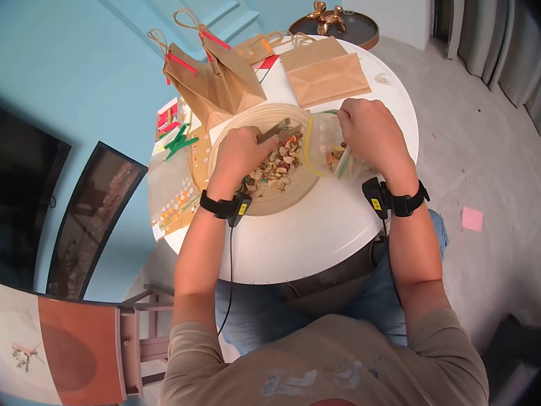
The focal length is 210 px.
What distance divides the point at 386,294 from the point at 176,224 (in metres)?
0.590

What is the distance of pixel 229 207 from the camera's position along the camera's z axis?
0.397 metres

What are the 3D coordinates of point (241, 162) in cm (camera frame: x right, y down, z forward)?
(-5.2, -7.3, 38.0)

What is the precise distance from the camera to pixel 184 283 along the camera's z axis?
364 mm

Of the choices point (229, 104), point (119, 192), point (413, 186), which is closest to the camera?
point (413, 186)

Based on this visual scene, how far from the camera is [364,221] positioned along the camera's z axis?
399 millimetres

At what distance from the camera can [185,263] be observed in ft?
1.218

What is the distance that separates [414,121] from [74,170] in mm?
1354

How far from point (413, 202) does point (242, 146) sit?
301mm

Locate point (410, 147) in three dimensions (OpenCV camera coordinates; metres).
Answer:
(0.323, -0.124, 0.403)

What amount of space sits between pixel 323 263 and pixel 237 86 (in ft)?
1.715

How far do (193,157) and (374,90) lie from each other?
0.571m

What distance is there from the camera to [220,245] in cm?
41.0

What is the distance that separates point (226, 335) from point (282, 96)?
0.723m

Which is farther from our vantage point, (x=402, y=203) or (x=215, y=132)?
(x=215, y=132)

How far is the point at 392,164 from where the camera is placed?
24.6cm

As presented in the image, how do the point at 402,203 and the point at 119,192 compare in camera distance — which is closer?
the point at 402,203

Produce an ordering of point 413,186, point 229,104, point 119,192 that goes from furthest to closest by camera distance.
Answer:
point 119,192, point 229,104, point 413,186

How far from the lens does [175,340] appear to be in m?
0.276

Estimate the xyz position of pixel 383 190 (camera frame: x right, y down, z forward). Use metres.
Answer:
(0.173, -0.018, 0.295)

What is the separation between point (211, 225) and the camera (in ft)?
1.239

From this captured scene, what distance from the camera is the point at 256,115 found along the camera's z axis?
541 mm
